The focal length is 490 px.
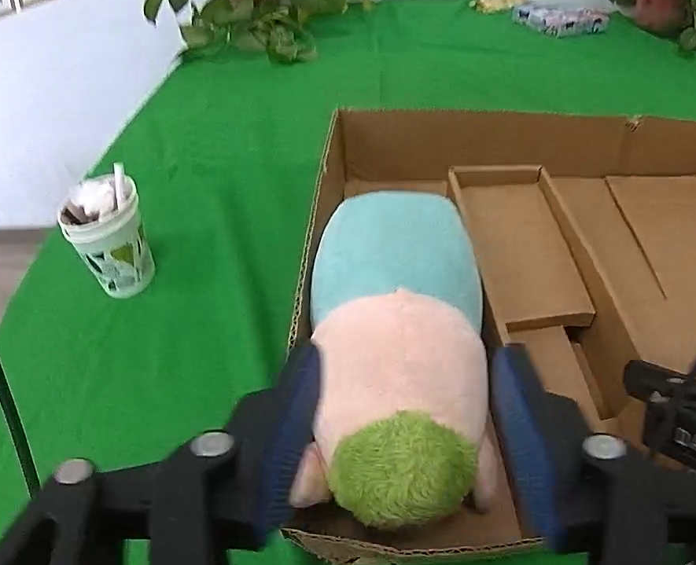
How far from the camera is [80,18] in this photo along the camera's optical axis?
98.4cm

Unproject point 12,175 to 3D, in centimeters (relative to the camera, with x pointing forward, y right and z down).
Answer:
(135.0, -117.4, -31.8)

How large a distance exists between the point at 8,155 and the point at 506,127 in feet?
5.194

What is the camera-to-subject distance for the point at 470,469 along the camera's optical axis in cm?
18.4

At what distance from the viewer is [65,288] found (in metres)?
0.396

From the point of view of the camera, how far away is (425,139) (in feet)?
1.390

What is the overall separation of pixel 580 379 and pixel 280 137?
42.2cm

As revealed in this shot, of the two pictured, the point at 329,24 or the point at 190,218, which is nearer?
the point at 190,218

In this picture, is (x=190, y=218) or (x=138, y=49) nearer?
(x=190, y=218)

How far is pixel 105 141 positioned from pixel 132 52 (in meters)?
0.306

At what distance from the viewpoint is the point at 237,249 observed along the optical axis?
41.6cm

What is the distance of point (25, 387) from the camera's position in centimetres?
32.1

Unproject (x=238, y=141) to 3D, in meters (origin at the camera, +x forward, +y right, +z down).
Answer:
(0.546, -0.132, -0.162)

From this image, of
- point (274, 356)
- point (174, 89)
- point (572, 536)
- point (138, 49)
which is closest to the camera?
point (572, 536)

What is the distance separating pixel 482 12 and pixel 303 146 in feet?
2.114

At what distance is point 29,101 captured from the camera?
1.149 metres

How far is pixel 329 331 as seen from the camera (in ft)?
0.746
